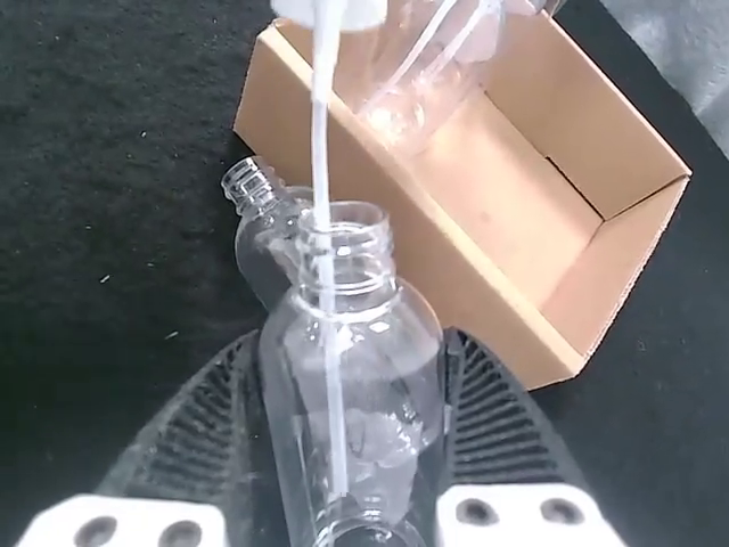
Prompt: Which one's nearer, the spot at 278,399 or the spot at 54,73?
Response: The spot at 278,399.

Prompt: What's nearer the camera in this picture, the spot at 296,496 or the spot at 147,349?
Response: The spot at 296,496.

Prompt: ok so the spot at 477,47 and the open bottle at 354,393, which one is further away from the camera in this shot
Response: The spot at 477,47.

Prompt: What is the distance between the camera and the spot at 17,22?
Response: ~192 mm.

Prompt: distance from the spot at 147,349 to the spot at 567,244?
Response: ~205 mm.

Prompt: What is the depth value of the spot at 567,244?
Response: ~266 mm.

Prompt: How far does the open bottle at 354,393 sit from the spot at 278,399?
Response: ~18 mm.

